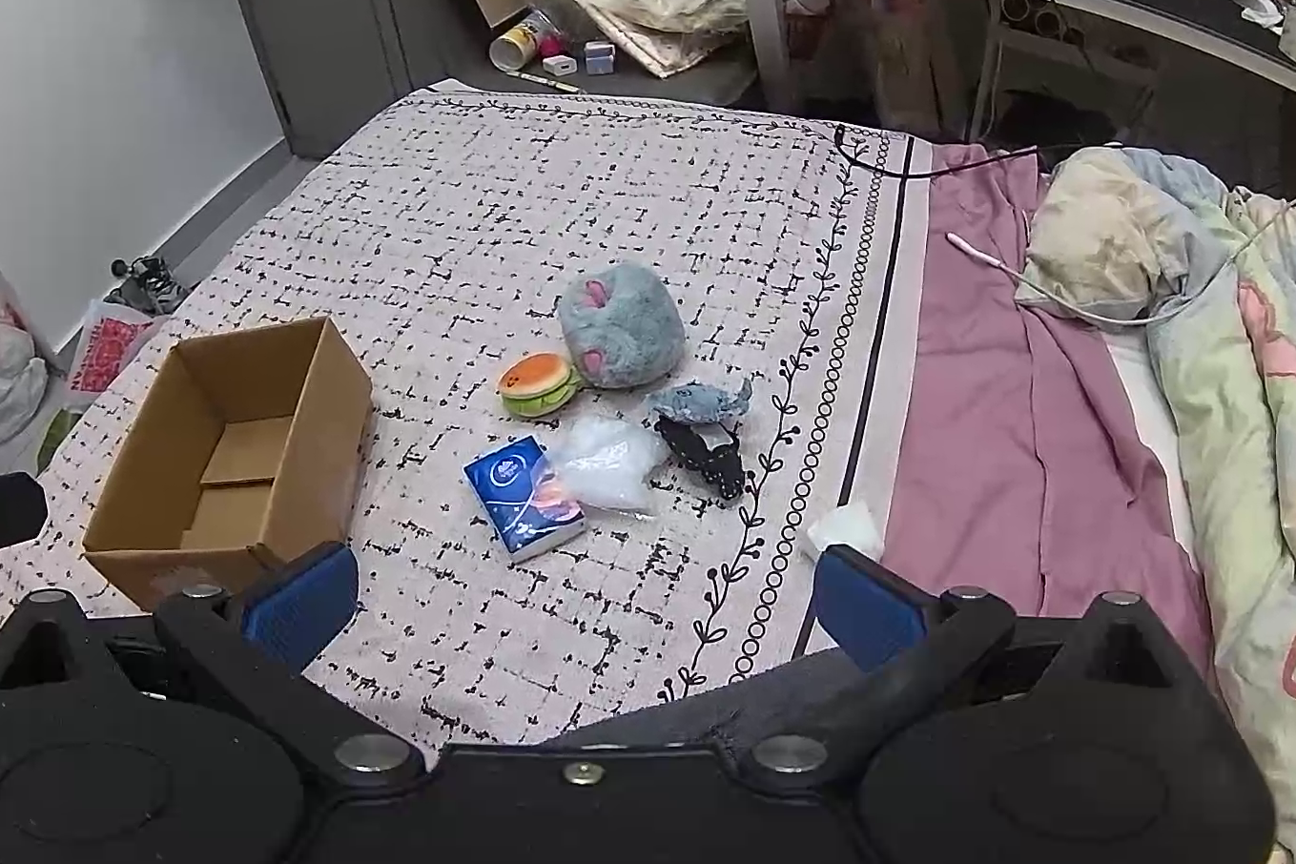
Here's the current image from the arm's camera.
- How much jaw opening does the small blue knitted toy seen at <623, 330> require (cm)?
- 8.0 cm.
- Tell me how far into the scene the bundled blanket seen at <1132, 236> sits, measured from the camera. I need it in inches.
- 18.3 in.
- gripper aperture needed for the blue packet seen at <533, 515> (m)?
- 0.048 m.
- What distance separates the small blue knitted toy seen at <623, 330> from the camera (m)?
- 0.468 m.
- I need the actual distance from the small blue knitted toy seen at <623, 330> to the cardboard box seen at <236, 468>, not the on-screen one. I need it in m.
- 0.323 m.
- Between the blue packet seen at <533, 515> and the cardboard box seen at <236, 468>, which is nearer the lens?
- The blue packet.
